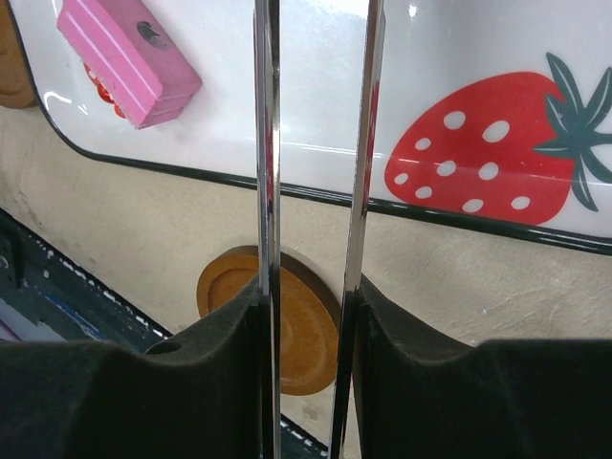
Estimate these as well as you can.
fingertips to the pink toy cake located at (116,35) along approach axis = 9.8 centimeters
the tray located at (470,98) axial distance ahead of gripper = 5.2 centimeters
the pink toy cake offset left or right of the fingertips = left 9.0 centimeters
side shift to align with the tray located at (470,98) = right 6.3 centimeters
